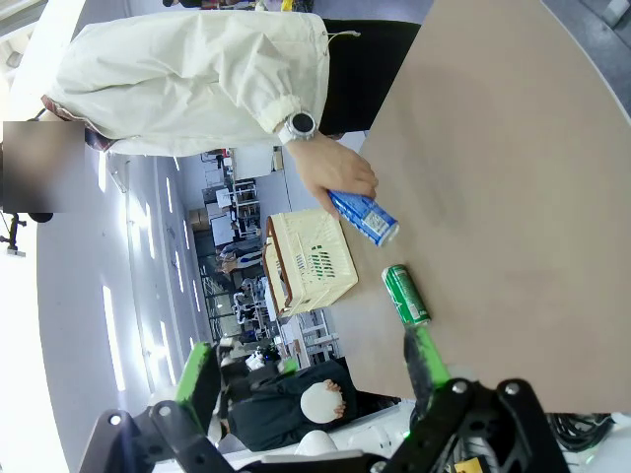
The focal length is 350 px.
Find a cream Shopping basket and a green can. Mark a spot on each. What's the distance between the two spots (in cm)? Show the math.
Cream Shopping basket: pixel (313, 258), depth ≈ 98.8 cm
Green can: pixel (406, 295), depth ≈ 68.0 cm
Gap across the image ≈ 19.7 cm
Depth gap = 98.8 − 68.0 = 30.8 cm
Total distance = √(gap across the image² + depth gap²) = √(19.7² + 30.8²) = 36.6 cm
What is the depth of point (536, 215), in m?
0.368
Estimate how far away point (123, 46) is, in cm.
51.3
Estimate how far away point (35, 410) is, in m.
1.549
